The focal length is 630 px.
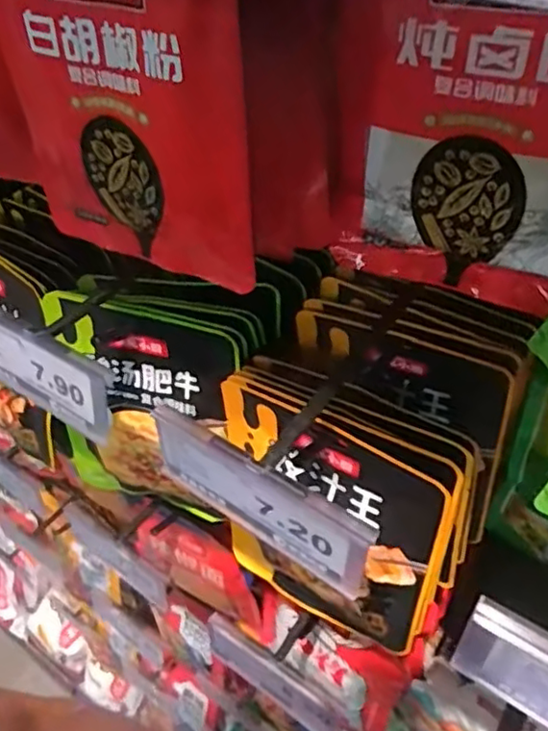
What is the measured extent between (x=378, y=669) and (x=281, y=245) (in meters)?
0.37

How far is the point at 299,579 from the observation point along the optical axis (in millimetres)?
400

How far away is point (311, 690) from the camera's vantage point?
415 mm

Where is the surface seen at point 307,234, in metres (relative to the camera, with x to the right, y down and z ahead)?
(0.016, -0.062, 0.294)

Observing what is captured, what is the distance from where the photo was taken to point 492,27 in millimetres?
208

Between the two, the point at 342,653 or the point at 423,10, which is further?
the point at 342,653

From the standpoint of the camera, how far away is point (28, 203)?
0.46 m

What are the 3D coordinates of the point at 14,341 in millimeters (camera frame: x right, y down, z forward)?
(-127, -12, 304)

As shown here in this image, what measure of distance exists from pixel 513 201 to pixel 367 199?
63 mm

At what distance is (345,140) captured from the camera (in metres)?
0.27

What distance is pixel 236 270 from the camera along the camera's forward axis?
10.93 inches

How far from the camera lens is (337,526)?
0.784 ft

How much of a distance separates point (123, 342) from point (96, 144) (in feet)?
0.45

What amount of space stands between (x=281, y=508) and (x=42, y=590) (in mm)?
1221

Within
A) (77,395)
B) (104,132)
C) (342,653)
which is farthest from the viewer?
(342,653)

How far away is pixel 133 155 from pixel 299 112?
0.07 m

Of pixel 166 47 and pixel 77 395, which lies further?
pixel 77 395

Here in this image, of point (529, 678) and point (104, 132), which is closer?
point (529, 678)

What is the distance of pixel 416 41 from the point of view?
0.22 meters

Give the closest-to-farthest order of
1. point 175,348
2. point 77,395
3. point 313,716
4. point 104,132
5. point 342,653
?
1. point 104,132
2. point 77,395
3. point 175,348
4. point 313,716
5. point 342,653

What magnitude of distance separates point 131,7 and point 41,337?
152mm

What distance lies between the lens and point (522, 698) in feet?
0.77

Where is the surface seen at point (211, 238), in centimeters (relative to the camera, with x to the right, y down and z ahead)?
(-2.6, -5.4, 26.4)
